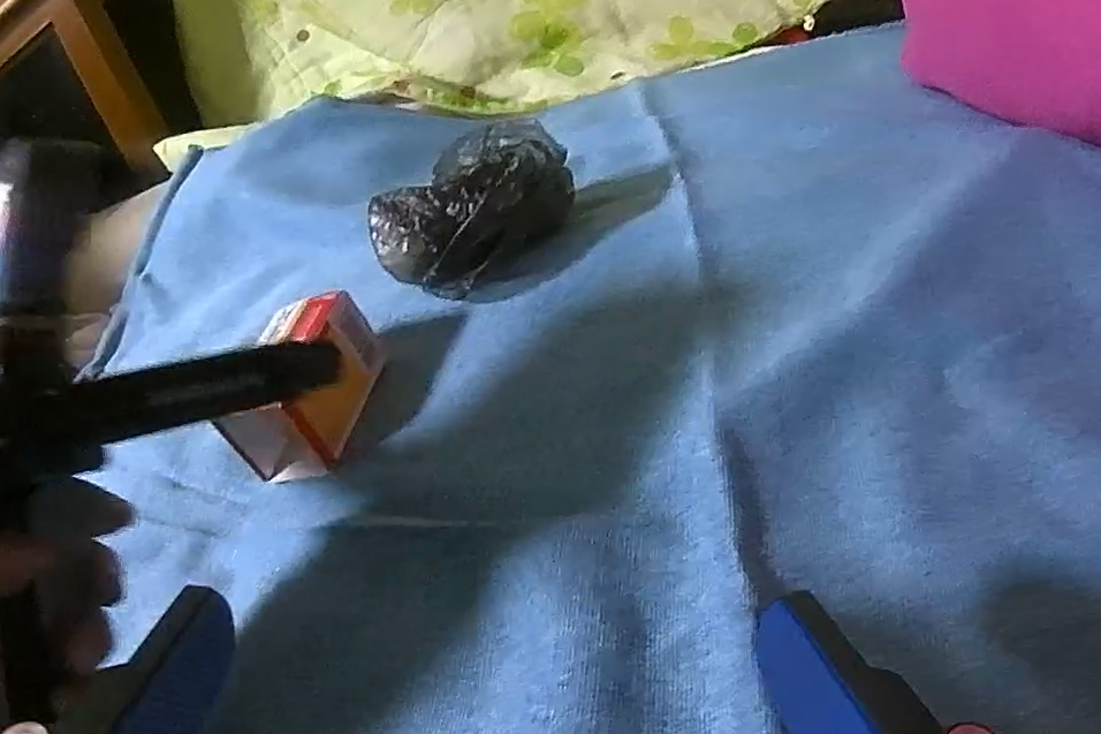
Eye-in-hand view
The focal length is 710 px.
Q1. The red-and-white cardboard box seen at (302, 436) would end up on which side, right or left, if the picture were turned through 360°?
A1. Left.

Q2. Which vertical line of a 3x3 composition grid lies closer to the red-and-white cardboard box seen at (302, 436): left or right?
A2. Left.

